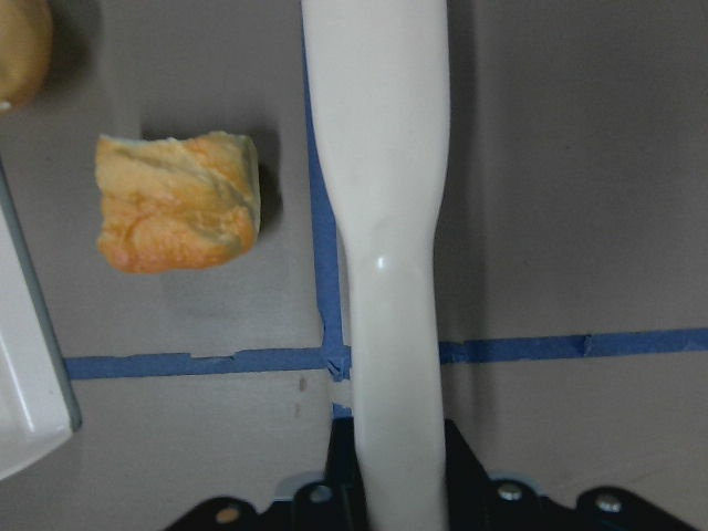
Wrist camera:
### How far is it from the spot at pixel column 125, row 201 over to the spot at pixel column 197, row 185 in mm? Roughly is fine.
roughly 25mm

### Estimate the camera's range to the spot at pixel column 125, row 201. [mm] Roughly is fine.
roughly 175mm

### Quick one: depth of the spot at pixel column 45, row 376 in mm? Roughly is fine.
roughly 223mm

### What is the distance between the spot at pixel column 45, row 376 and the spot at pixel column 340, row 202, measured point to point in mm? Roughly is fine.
roughly 170mm

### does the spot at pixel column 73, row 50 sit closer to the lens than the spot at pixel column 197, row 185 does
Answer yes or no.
no

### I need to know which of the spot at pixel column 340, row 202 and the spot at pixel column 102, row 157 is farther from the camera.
the spot at pixel column 102, row 157

